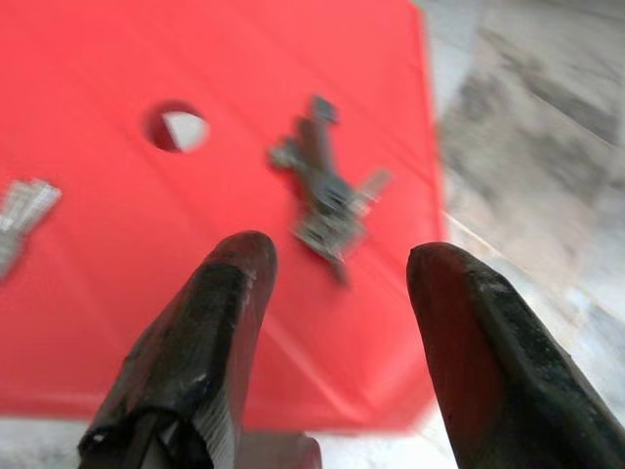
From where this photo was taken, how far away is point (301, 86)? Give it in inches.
~7.8in
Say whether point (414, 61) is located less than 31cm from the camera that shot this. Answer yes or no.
yes
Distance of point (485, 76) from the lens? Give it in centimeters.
~79.6cm
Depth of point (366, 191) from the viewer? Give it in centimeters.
~17.7cm
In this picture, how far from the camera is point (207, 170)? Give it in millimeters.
~178mm
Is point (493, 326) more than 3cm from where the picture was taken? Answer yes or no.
yes
